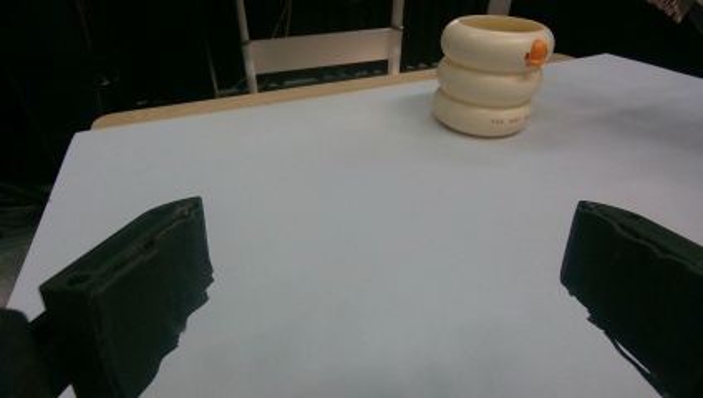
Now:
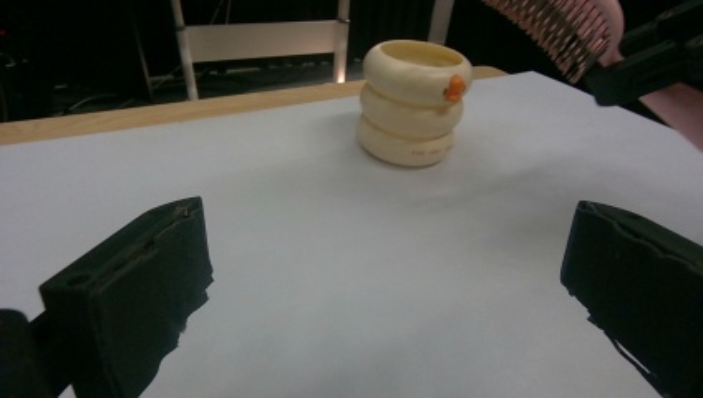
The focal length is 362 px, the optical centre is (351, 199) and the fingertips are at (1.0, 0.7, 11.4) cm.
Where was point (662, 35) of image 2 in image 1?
out of view
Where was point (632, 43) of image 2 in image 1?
out of view
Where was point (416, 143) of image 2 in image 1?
[496, 111]
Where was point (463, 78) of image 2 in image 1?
[545, 43]
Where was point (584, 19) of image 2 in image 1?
out of view
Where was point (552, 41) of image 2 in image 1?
out of view
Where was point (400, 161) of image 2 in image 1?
[478, 132]
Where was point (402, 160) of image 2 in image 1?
[480, 130]
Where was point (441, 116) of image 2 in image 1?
[522, 83]
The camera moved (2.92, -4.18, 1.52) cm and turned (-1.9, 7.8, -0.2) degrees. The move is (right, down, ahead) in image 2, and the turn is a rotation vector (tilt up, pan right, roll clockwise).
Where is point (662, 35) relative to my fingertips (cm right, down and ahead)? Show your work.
Same point in image 1: out of view, so can't triangulate
Depth by eye ≈ 21.4 cm
Right of the camera ≈ 18.6 cm
Down from the camera ≈ -9.8 cm
Offset = (right, down, depth) − fingertips = (18.6, -9.8, 21.4) − (1.0, 0.7, 11.4) = (17.6, -10.5, 10.0) cm
Between the fingers? no
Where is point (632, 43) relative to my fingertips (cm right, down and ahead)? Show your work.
Same point in image 1: out of view, so can't triangulate
Depth by eye ≈ 21.4 cm
Right of the camera ≈ 16.8 cm
Down from the camera ≈ -9.3 cm
Offset = (right, down, depth) − fingertips = (16.8, -9.3, 21.4) − (1.0, 0.7, 11.4) = (15.8, -10.0, 10.0) cm
Between the fingers? no
